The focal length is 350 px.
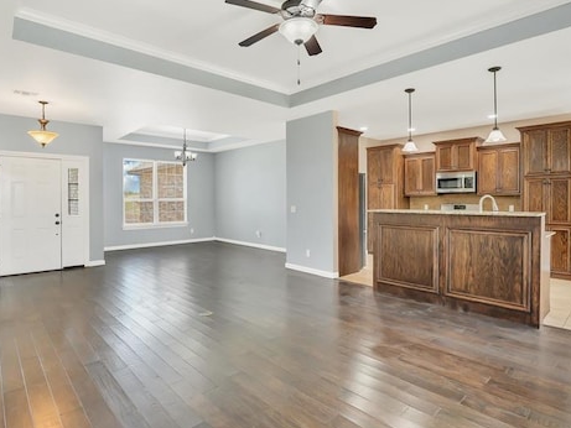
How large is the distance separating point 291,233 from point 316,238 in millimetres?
642

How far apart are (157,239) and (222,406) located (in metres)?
8.25

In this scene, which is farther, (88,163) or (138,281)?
(88,163)

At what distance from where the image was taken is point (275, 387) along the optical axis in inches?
98.4

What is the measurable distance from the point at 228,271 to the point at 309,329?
3170 millimetres

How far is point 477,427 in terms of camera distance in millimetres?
2079

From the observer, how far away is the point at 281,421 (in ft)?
6.97

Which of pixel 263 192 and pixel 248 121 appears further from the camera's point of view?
pixel 263 192

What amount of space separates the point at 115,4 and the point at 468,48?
11.4 feet

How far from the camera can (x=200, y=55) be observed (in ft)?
13.6

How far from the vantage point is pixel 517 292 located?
3.80 m

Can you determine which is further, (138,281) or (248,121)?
(248,121)

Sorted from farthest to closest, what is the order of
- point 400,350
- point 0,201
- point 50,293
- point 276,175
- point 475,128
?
1. point 276,175
2. point 475,128
3. point 0,201
4. point 50,293
5. point 400,350

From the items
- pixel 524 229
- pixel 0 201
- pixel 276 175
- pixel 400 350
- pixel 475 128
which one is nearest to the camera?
pixel 400 350

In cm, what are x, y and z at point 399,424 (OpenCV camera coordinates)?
(67, 124, 209)

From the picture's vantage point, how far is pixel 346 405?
2286 millimetres

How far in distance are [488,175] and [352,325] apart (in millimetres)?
5035

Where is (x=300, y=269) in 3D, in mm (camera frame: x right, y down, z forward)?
(271, 1007, 6456)

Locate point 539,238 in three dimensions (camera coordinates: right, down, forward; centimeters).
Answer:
(263, 25, 366)

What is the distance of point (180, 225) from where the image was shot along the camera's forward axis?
10.3 metres

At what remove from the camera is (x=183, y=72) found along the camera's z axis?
14.1 ft

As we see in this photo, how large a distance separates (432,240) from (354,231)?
1.96 metres

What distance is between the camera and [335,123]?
5.81 m
